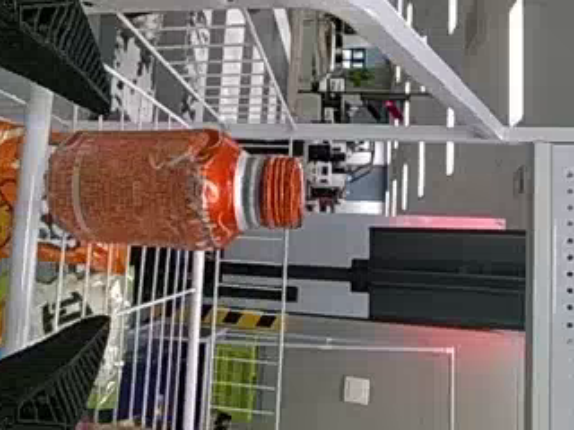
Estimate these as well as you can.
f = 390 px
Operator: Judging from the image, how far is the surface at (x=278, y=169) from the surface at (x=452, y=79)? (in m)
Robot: About 0.17 m.
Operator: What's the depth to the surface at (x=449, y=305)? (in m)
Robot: 1.34 m from the camera.
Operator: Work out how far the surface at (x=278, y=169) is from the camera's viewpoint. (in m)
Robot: 0.19 m or so.
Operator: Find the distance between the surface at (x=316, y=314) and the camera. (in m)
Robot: 2.07 m from the camera.
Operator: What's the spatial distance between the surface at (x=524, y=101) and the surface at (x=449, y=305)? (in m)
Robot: I get 3.19 m.
